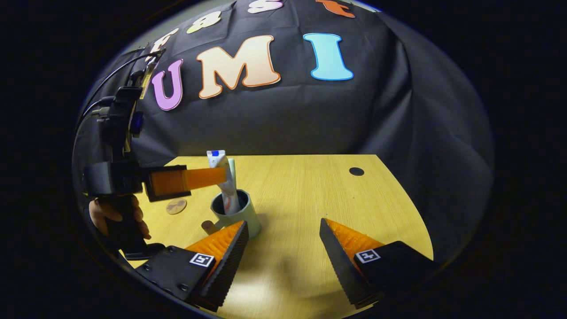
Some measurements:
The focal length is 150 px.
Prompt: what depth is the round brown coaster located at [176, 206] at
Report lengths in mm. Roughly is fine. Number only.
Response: 327

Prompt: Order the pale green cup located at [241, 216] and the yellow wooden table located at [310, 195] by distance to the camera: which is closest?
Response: pale green cup

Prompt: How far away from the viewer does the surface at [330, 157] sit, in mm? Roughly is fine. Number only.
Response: 564

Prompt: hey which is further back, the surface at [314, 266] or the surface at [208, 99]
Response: surface at [208, 99]

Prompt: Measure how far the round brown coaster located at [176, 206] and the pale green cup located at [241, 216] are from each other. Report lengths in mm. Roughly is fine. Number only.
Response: 286

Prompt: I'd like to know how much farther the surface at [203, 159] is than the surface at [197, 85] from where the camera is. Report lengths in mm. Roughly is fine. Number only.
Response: 165

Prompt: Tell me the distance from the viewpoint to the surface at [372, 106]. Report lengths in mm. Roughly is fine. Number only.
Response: 460

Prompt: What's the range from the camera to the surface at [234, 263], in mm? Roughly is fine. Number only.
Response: 81

